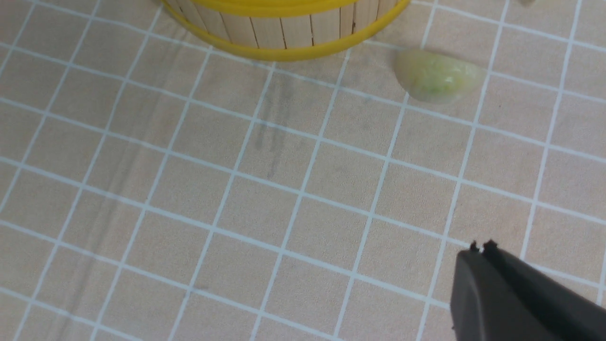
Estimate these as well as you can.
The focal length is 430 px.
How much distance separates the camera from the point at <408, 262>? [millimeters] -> Estimated at 275 mm.
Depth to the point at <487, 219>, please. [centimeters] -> Its depth is about 28 cm.
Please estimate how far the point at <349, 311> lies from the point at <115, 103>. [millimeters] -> About 220 mm, straight-line.
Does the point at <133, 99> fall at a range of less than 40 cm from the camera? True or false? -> true
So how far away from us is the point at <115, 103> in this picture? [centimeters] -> Close to 31 cm.
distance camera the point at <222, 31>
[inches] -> The camera is 12 in from the point at <222, 31>.
